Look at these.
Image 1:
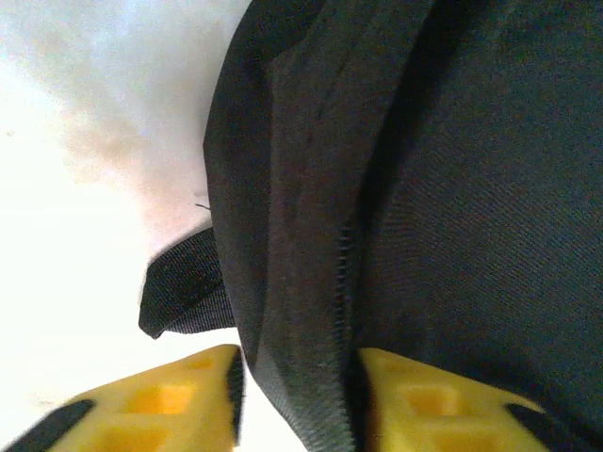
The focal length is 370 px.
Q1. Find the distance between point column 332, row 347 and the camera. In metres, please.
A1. 0.073 m

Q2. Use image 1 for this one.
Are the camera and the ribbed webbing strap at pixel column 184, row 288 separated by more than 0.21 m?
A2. no

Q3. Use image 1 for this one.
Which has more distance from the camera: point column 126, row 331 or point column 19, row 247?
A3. point column 126, row 331

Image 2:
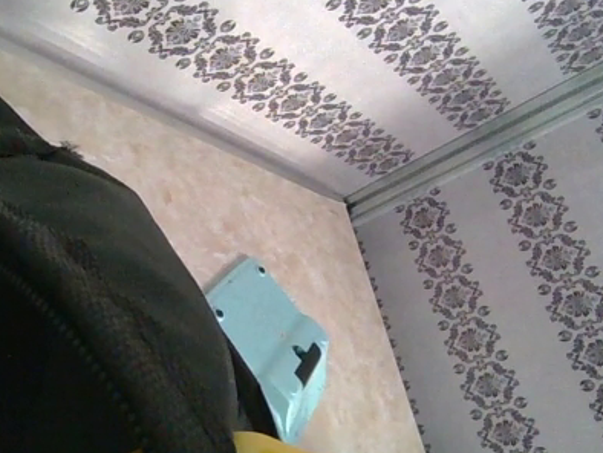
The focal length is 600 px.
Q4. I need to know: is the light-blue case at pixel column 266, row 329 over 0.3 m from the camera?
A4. yes

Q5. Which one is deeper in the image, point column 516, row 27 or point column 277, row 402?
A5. point column 516, row 27

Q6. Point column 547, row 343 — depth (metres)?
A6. 0.768 m

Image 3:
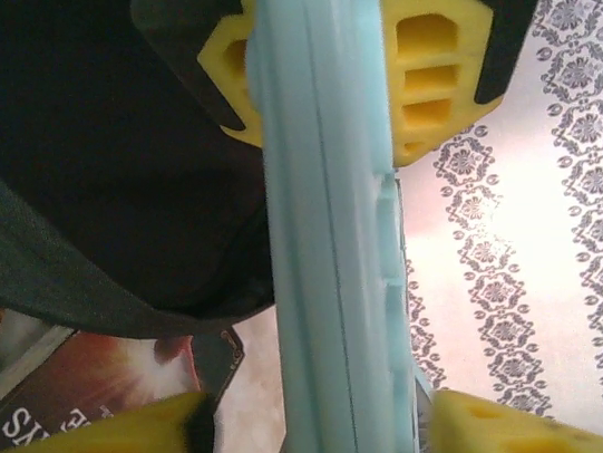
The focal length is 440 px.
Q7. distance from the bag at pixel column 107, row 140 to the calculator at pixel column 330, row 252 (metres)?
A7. 0.217 m

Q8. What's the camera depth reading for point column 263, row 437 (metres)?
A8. 0.404 m

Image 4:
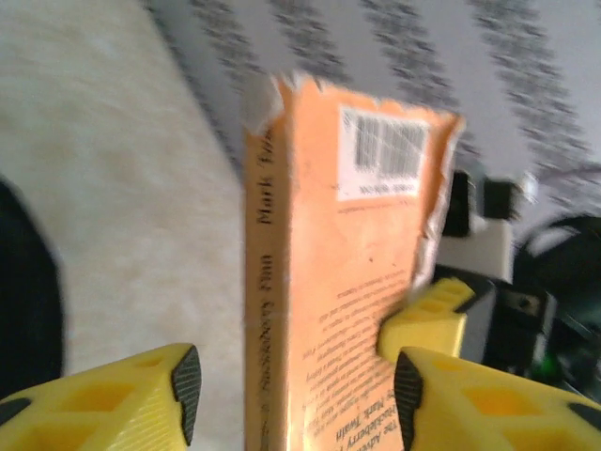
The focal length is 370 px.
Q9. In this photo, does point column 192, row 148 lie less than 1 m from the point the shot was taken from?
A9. yes

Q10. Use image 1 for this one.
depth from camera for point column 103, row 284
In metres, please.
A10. 0.151 m

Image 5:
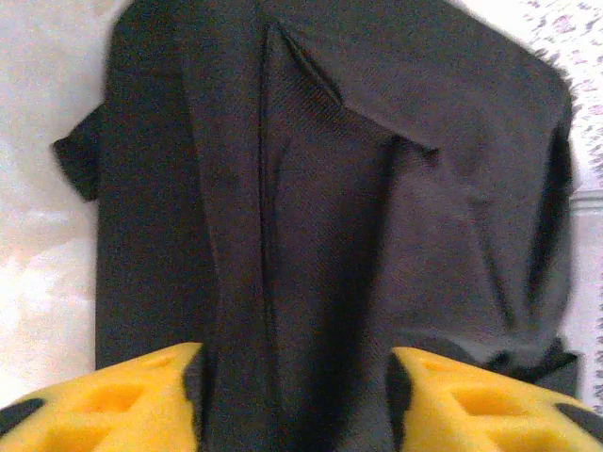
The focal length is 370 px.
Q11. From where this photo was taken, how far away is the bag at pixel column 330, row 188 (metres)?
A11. 0.200 m

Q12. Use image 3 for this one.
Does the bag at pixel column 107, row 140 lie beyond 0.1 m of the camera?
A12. yes

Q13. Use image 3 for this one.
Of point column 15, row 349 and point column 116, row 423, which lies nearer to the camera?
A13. point column 116, row 423

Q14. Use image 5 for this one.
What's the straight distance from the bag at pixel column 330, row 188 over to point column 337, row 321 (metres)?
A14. 0.070 m

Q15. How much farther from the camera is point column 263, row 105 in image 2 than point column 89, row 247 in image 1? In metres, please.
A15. 0.510 m

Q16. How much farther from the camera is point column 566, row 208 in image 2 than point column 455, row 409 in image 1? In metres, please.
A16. 0.719 m

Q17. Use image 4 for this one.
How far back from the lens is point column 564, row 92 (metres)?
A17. 0.536 m

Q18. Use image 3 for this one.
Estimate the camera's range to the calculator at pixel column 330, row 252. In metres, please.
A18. 0.060 m

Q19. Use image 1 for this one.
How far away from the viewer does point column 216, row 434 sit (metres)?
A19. 0.061 m

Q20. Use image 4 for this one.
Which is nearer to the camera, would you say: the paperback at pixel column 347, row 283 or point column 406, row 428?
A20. point column 406, row 428

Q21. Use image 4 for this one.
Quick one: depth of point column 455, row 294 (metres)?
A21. 0.181 m

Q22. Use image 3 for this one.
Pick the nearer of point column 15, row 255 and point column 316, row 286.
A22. point column 316, row 286

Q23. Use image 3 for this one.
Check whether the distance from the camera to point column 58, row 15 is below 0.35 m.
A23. yes

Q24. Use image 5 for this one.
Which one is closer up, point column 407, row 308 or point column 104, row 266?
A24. point column 104, row 266

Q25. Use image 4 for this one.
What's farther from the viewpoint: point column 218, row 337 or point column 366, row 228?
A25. point column 218, row 337

